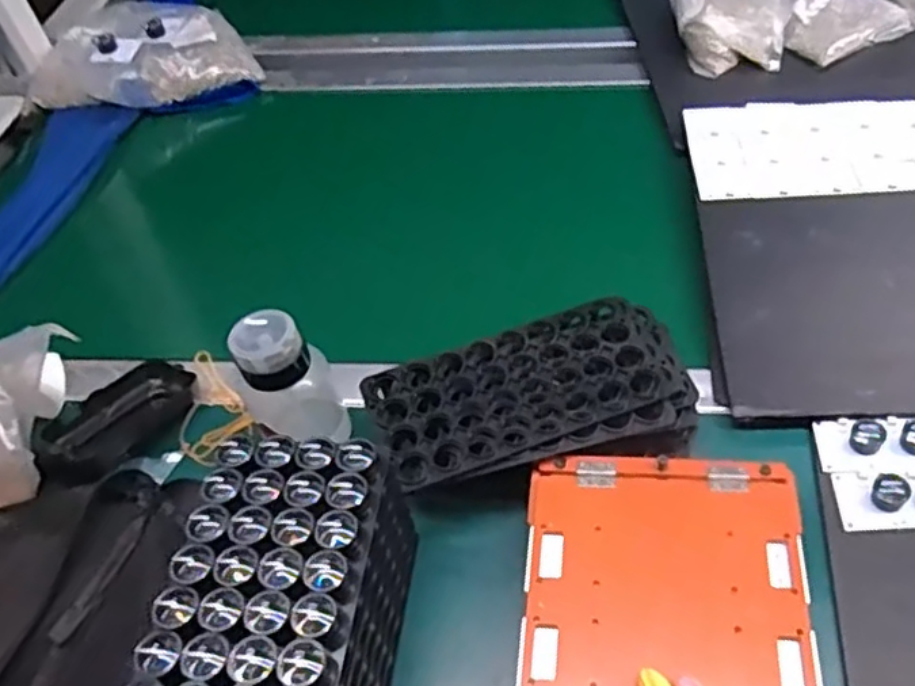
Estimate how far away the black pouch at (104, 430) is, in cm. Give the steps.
Endpoints: (38, 470), (196, 375)
Real span ≈ 13.6 cm
Span in the image = √((196 - 38)² + (470 - 375)²) = 184 px
Focal length ≈ 790 px
Distance = focal length × real span / span in the image = 790 × 13.6 / 184 = 58.4 cm
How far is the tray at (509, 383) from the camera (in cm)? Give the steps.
Endpoints: (374, 423), (677, 355)
Real span ≈ 22.2 cm
Span in the image = √((677 - 374)² + (423 - 355)²) = 311 px
Distance = focal length × real span / span in the image = 790 × 22.2 / 311 = 56.4 cm
